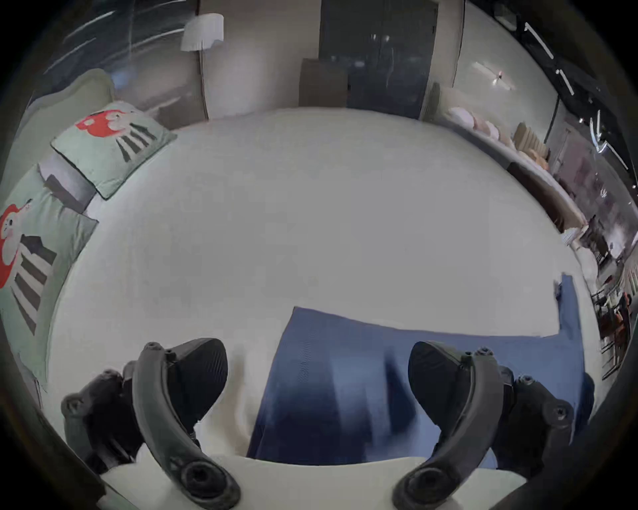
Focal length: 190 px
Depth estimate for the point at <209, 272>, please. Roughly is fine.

18 cm.

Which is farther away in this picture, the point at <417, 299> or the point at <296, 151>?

The point at <296, 151>.

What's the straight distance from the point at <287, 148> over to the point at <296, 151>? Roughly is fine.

3 cm.

